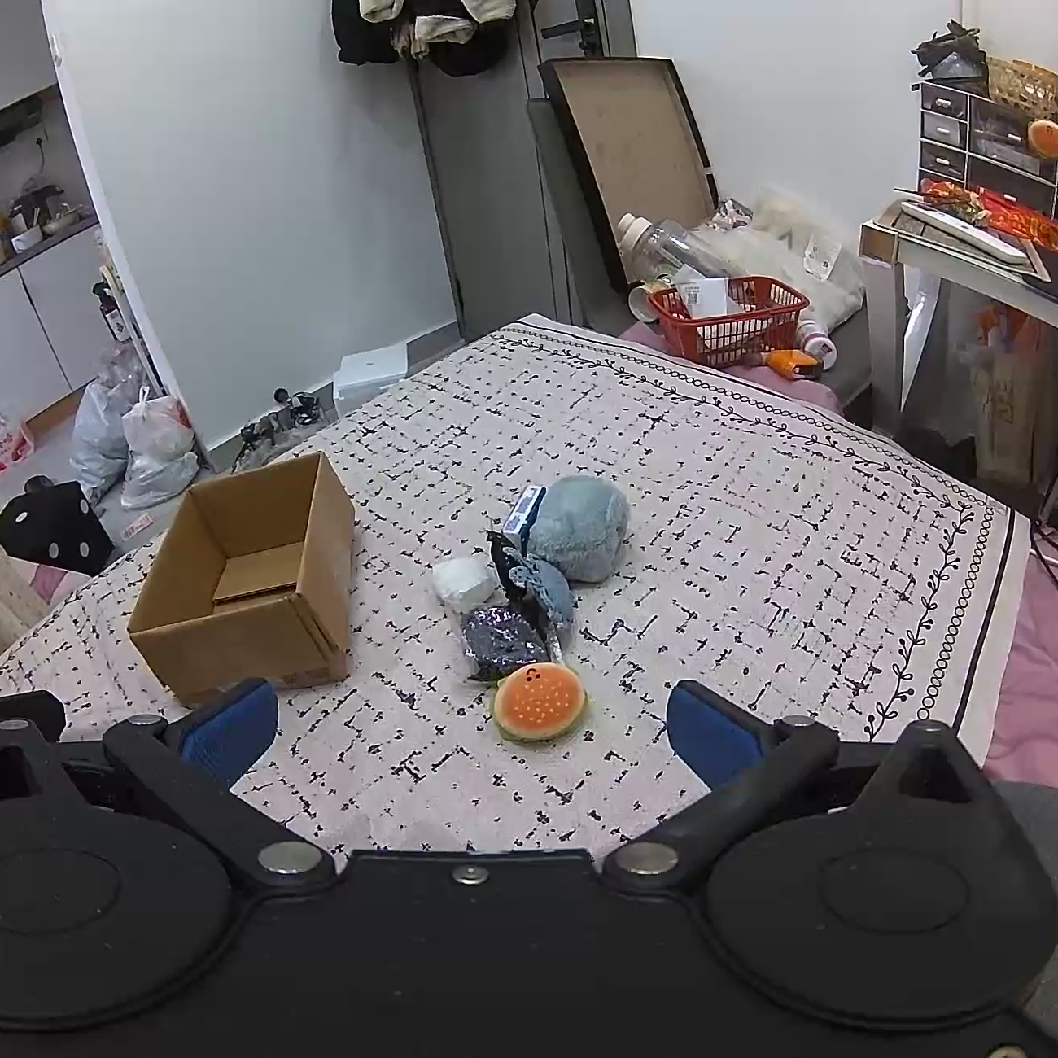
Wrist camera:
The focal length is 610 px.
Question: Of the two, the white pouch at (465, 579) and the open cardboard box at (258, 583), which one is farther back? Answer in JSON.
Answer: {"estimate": "open cardboard box"}

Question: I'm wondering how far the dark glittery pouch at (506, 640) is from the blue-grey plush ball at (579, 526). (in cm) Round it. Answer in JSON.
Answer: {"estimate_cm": 10}

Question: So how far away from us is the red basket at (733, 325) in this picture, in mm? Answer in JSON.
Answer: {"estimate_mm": 695}

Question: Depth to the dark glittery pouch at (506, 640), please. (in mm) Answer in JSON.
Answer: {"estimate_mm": 425}

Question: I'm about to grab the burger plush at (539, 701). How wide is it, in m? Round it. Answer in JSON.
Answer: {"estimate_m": 0.06}

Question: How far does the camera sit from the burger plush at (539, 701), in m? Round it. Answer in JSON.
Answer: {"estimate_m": 0.38}

